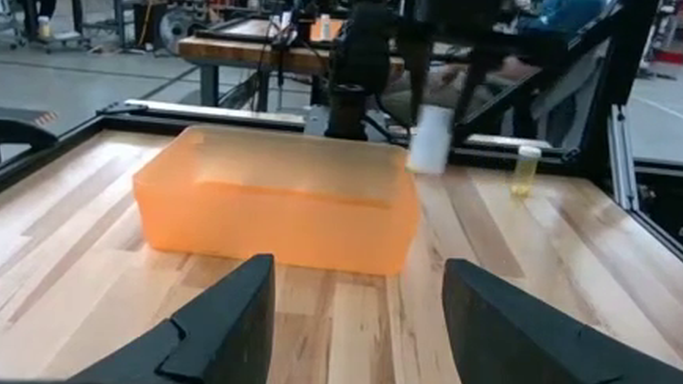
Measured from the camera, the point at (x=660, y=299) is 18.5 in away.
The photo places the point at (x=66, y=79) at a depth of 158.7 in.
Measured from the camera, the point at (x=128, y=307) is 14.9 in away.
